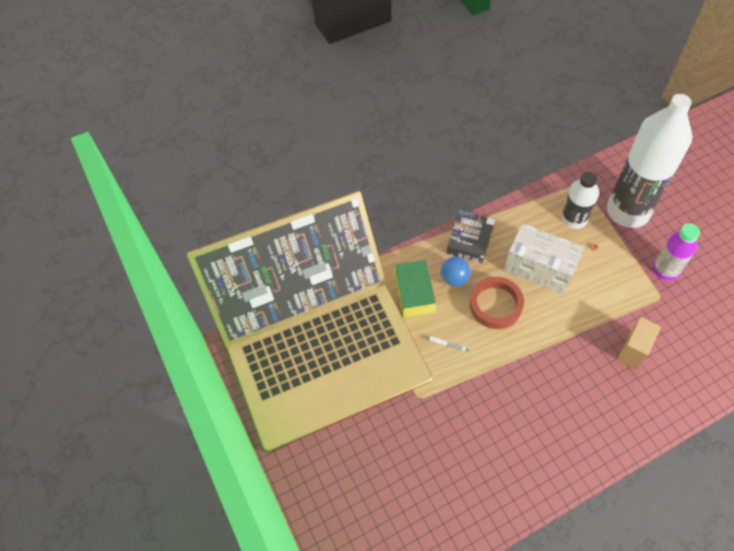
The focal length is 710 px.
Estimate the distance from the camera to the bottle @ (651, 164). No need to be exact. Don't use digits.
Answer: One hundred twenty-four centimetres
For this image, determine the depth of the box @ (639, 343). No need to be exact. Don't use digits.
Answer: One hundred twenty centimetres
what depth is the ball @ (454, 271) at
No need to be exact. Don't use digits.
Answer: One hundred thirty centimetres
